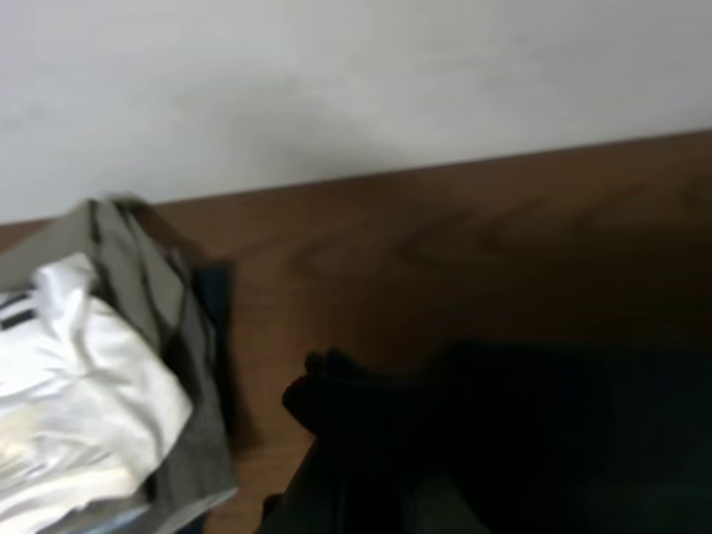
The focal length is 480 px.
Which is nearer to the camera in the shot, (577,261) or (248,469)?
(248,469)

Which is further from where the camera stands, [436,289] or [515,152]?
[515,152]

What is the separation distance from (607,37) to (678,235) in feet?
0.749

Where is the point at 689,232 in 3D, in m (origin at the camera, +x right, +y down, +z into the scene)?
(0.365, -0.038, 0.512)

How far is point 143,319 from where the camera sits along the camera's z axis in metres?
0.379

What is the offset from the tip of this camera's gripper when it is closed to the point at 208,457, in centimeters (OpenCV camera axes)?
(-11.1, 10.6, 26.1)

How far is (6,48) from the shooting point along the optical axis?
0.369 m

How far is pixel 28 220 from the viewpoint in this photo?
55.1 centimetres

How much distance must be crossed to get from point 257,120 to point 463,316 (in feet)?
0.912

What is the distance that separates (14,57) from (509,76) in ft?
1.378

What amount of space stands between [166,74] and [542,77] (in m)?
0.347

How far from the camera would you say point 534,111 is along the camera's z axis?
509 millimetres

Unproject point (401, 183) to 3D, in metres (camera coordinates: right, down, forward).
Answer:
(0.053, -0.097, 0.558)

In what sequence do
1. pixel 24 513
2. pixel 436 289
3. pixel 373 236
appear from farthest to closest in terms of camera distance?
1. pixel 373 236
2. pixel 436 289
3. pixel 24 513

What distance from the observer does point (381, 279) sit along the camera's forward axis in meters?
0.501

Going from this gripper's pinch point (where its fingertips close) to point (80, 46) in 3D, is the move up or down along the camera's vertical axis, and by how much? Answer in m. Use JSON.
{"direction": "up", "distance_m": 0.203}

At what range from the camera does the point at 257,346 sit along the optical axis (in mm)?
473

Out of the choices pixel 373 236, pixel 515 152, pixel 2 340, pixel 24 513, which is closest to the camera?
pixel 24 513

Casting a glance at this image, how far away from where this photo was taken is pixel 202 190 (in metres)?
0.549

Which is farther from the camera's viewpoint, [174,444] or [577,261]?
[577,261]

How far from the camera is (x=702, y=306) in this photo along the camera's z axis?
47.2 cm

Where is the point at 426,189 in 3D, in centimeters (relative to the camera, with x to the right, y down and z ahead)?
(8.1, -9.0, 55.2)

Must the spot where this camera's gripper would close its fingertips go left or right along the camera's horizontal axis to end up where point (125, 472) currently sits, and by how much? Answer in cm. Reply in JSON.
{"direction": "left", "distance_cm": 15.6}

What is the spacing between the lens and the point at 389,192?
0.552m

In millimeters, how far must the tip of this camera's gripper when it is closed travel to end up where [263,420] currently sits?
371

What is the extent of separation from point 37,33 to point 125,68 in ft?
0.198

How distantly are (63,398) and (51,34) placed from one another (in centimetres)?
26.8
